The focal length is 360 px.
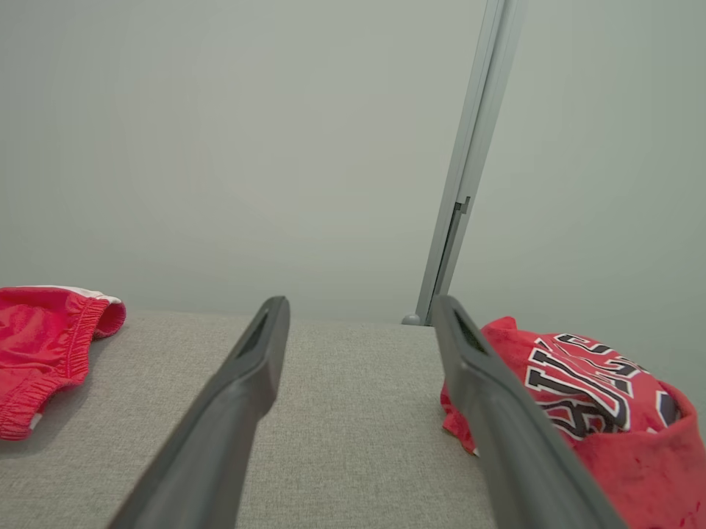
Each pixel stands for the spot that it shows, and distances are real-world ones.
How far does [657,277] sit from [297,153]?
84.9 cm

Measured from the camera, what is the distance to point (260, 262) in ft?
2.228

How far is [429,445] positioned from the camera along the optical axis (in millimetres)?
264

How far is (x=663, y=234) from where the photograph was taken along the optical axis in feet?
2.474

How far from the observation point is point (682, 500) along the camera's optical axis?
0.554 feet

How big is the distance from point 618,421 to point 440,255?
56.1 cm

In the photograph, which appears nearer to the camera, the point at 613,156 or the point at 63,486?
the point at 63,486

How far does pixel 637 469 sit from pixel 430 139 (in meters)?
0.571

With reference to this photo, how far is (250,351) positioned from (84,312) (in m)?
0.331

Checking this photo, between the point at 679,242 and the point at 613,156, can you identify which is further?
the point at 679,242

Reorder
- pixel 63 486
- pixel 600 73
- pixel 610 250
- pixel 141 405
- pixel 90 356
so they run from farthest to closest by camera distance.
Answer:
pixel 610 250
pixel 600 73
pixel 90 356
pixel 141 405
pixel 63 486

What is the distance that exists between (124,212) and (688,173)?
1.091 m

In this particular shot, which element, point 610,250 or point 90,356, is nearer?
point 90,356

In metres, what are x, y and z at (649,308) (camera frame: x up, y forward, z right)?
(-0.105, 0.824, 0.720)

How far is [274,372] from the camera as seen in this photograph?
8.3 cm

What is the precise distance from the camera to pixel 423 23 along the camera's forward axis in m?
0.573

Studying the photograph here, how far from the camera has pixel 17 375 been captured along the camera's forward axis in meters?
0.247

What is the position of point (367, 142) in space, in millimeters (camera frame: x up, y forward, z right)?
(209, 627, 26)

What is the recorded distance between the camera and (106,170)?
1.935ft

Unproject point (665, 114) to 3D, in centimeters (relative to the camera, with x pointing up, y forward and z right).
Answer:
(29.3, 66.0, 60.6)

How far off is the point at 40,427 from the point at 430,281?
2.075 feet

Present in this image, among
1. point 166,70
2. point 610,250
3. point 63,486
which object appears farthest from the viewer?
point 610,250

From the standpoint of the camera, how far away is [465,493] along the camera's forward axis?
0.229 metres
